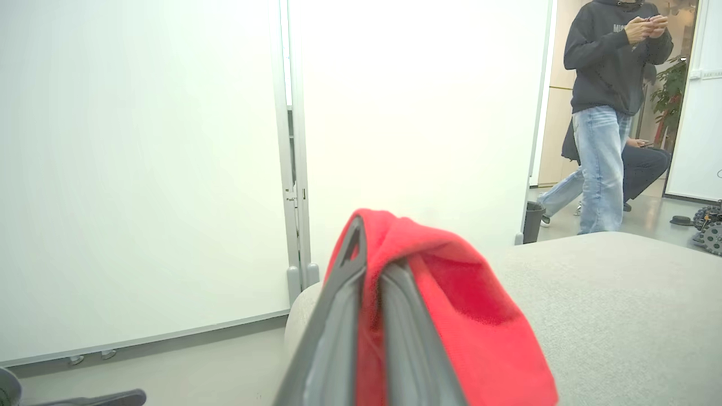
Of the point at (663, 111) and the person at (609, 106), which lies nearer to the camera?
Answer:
the person at (609, 106)
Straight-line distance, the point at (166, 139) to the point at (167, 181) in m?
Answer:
0.116 m
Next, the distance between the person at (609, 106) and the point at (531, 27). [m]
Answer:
0.682 m
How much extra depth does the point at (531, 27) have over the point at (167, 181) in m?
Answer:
0.277 m
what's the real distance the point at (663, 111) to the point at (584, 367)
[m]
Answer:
3.831 m
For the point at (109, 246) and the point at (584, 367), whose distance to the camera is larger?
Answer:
the point at (109, 246)
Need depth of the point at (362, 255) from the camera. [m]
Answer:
0.083 m
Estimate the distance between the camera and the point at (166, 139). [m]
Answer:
0.745 m
